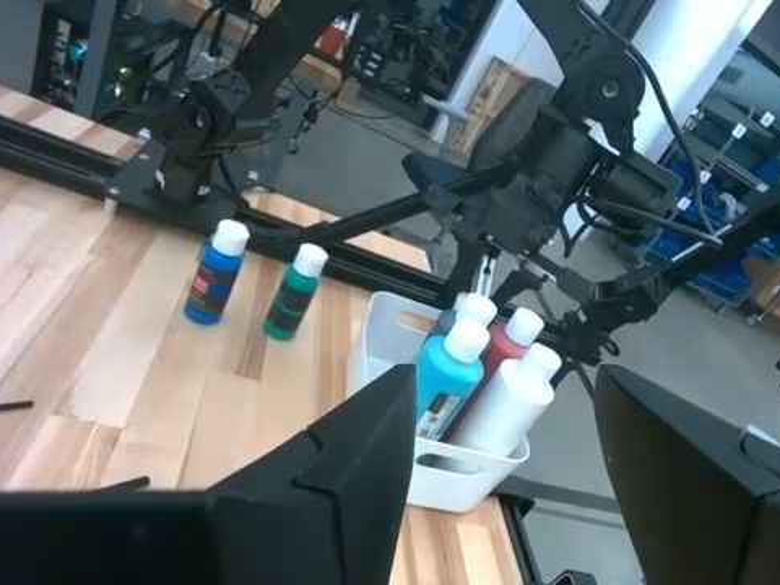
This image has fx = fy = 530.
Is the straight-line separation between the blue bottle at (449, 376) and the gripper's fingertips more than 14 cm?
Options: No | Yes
Yes
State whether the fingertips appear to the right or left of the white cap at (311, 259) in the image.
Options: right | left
right
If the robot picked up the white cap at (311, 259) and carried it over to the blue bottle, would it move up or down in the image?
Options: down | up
down
